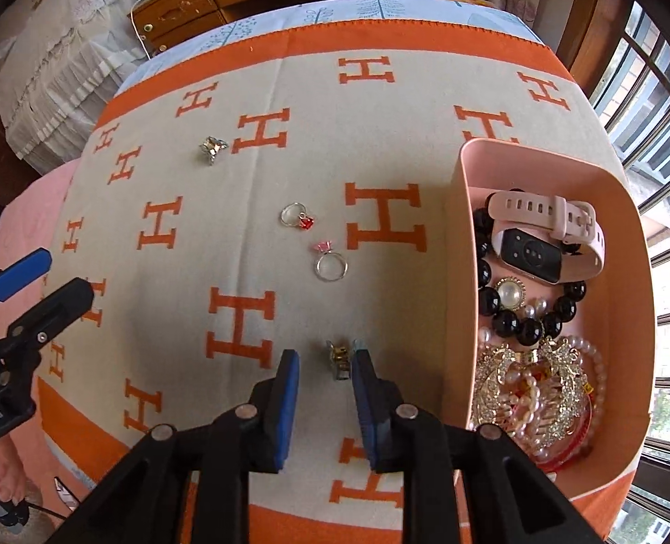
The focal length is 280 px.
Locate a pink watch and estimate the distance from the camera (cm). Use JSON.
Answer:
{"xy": [549, 230], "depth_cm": 9.3}

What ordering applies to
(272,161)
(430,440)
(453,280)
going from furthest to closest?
(272,161) > (453,280) > (430,440)

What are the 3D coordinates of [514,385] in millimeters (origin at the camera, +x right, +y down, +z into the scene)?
(93, 57, 114)

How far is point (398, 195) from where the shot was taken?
162mm

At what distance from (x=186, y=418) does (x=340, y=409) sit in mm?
105

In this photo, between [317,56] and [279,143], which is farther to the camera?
[317,56]

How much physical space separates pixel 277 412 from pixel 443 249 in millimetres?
122

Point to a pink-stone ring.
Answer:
(331, 263)

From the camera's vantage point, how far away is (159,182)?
0.668ft

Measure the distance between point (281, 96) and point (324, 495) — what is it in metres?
0.29

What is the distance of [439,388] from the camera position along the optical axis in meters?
0.13

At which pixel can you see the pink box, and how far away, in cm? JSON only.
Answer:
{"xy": [461, 244], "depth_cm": 11.7}

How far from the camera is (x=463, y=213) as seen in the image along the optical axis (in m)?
0.11

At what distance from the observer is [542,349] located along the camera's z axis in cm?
11.0

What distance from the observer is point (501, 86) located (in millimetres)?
174

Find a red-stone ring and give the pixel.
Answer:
(298,217)

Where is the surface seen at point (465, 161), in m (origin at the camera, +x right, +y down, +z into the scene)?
(0.068, -0.058, 0.127)

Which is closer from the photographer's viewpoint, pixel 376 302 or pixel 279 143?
pixel 376 302

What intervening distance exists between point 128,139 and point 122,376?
266mm

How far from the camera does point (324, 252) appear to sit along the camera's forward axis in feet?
0.53

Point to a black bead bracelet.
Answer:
[521,322]

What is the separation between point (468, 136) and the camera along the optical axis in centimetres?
16.6

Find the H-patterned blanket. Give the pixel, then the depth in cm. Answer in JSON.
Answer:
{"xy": [241, 263], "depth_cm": 16.8}
